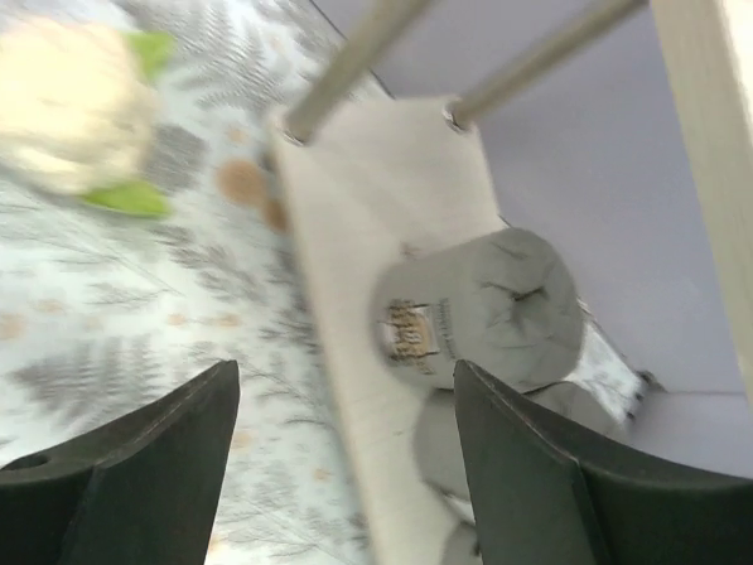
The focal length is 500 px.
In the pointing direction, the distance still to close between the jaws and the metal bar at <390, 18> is 7 in.
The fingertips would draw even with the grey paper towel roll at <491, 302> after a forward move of 4 in.
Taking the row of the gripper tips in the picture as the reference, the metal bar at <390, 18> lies above it.
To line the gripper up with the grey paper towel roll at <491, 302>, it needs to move 3 in to the right.
